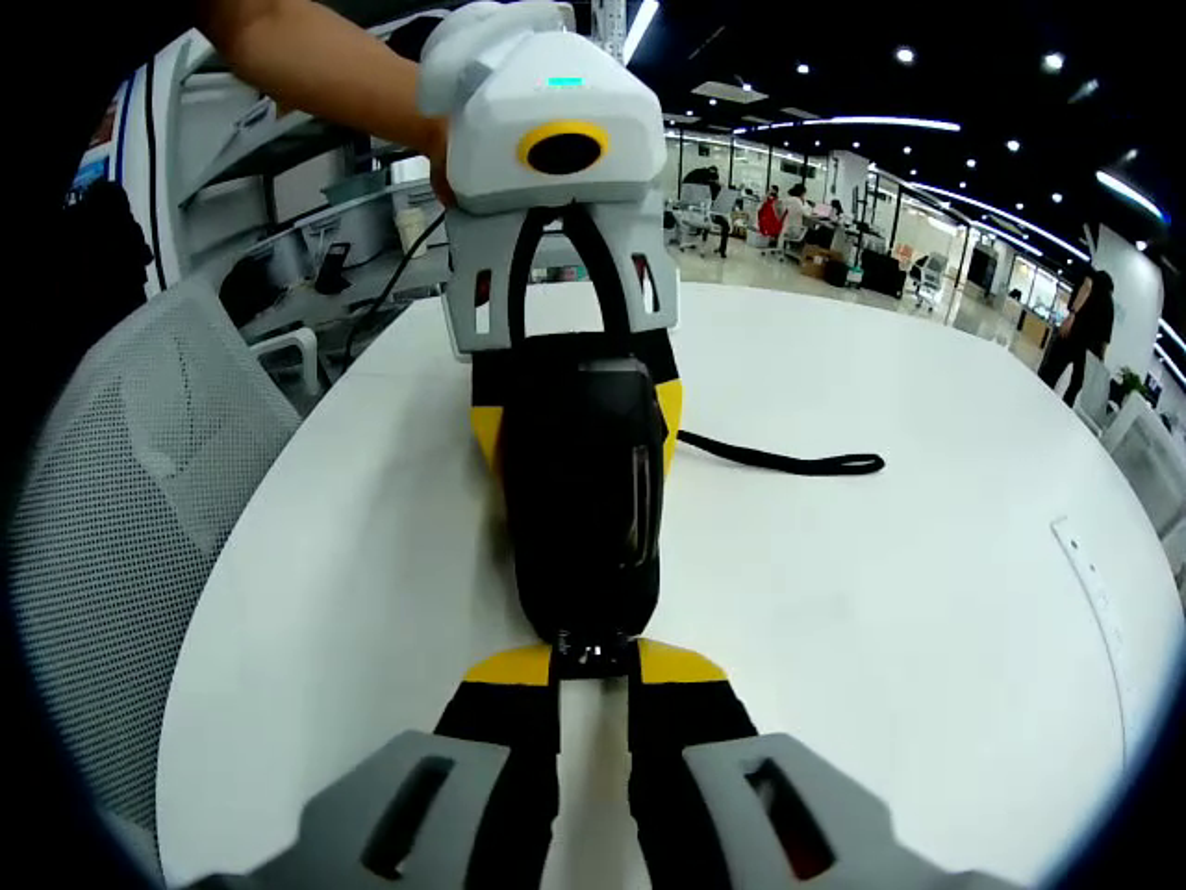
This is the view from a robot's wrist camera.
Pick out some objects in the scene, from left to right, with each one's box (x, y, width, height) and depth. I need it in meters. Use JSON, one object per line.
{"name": "gray mesh chair", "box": [671, 184, 42, 66], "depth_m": 3.828}
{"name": "cardboard box", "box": [801, 245, 42, 35], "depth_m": 3.579}

